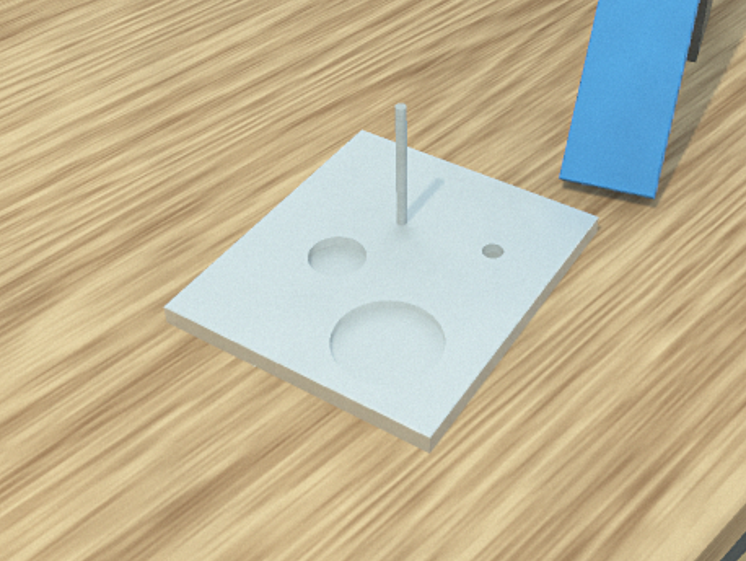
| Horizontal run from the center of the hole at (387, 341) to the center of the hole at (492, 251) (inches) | 2.5 inches |
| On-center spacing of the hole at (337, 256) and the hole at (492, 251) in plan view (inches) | 2.5 inches |
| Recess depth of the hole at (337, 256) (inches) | 0.2 inches |
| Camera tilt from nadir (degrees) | 47° |
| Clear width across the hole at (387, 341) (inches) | 1.7 inches |
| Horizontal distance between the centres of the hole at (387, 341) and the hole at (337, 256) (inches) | 2.0 inches |
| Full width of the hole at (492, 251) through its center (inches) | 0.3 inches |
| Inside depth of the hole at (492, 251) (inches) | 0.2 inches |
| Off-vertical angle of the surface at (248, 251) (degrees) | 90° |
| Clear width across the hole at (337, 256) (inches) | 0.9 inches |
